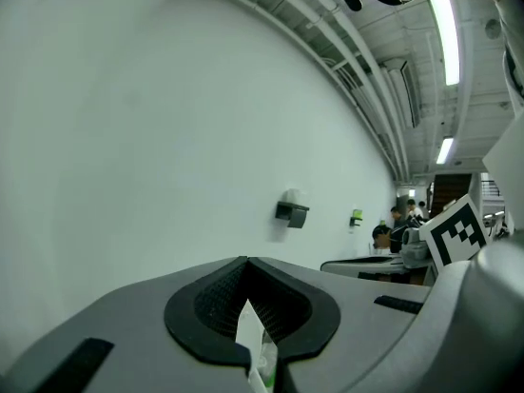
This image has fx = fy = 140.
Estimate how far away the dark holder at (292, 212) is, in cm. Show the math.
Real size ≈ 17.2 cm
Opposite edges: (276, 211), (305, 218)
Size in pixels = √((305 − 276)² + (218 − 211)²) = 30 px
Distance from the camera = focal length × real size / size in pixels = 140 × 17.2 / 30 = 80.3 cm
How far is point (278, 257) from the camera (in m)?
0.838
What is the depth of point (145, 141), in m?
0.491
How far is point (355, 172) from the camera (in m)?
1.456
